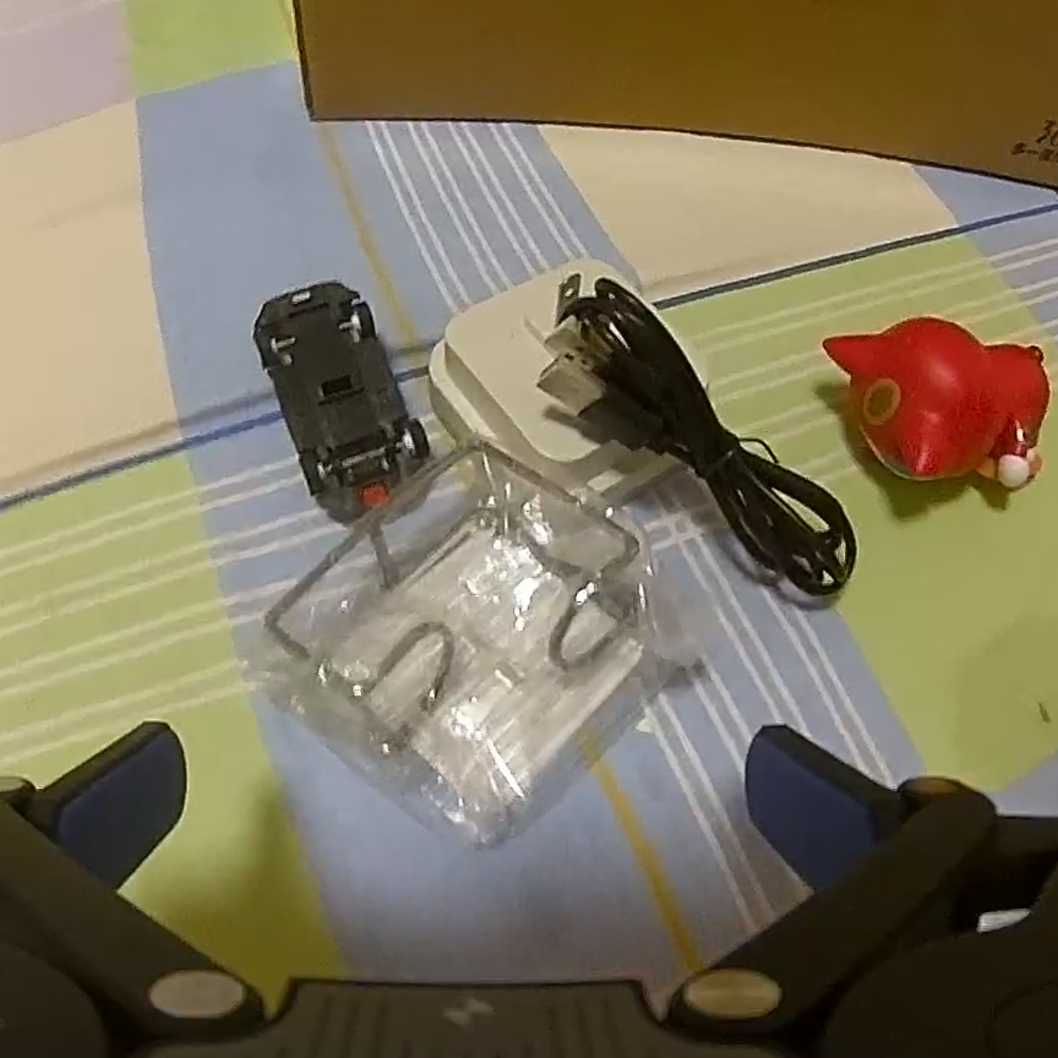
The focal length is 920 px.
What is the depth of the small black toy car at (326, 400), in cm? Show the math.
Physical size ≈ 3.0 cm
Edge pixels: (285, 419), (391, 372)
Size in the image = √((391 - 285)² + (419 - 372)²) = 116 px
Distance = focal length · physical size / size in the image = 920 · 3.0 / 116 = 23.8 cm
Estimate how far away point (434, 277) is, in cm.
27.5
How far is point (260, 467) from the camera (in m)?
0.240
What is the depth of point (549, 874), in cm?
18.8
